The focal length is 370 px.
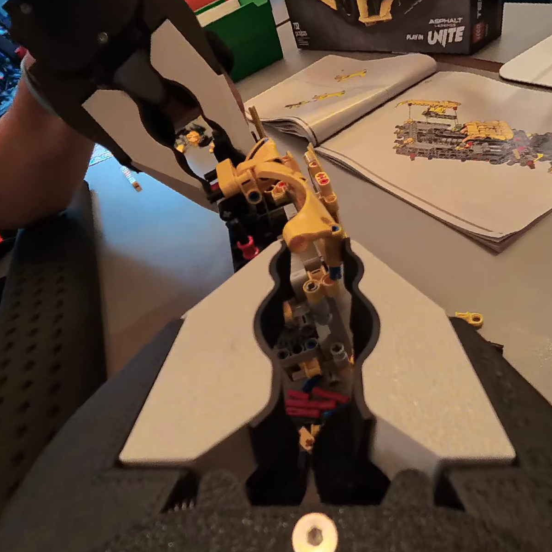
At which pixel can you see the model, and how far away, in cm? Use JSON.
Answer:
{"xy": [262, 194], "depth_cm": 18.8}

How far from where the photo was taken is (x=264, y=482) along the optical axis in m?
0.200

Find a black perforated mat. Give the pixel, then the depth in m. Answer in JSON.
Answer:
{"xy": [33, 319], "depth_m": 0.376}

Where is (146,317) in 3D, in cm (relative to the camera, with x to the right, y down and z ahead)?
(-11.0, 3.7, 34.6)

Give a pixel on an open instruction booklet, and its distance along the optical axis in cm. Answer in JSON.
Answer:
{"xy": [477, 165], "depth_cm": 30.5}

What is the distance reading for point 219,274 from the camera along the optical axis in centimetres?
34.8

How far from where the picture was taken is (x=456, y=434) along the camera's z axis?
63 millimetres

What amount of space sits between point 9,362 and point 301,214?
1.049ft

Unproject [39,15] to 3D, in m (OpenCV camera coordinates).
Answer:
(-0.126, -0.142, 0.224)

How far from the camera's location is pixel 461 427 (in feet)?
0.209

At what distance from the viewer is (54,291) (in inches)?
15.59

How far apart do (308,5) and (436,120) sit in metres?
0.409

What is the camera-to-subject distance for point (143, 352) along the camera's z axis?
0.292 ft

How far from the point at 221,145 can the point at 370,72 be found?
0.351 m

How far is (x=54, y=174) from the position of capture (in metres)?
0.447

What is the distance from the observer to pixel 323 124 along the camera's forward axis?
426mm

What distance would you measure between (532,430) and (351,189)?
319 mm

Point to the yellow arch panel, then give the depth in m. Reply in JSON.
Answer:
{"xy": [310, 214], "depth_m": 0.139}
